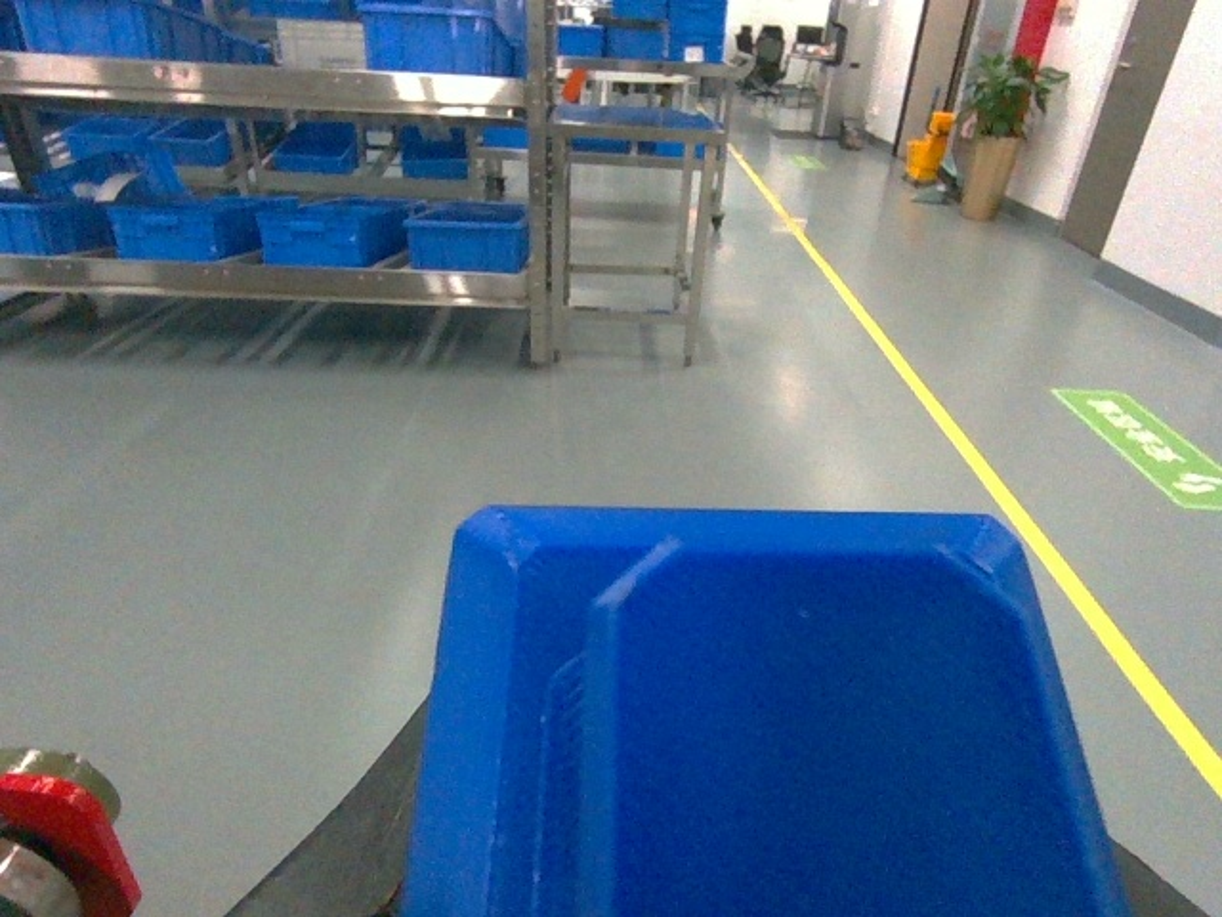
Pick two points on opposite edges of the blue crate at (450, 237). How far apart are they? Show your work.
Real span ≈ 36.5 cm
Opposite edges: (409, 237), (527, 237)
Span in the image = 527 − 409 = 118 px
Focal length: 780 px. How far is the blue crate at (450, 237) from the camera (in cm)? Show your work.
Depth = focal length × real span / span in the image = 780 × 36.5 / 118 = 241.3 cm
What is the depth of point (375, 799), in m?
0.067
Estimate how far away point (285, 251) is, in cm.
241.1
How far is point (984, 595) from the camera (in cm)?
6.1
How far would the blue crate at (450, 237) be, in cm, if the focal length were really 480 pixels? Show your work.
Depth = focal length × real span / span in the image = 480 × 36.5 / 118 = 148.5 cm
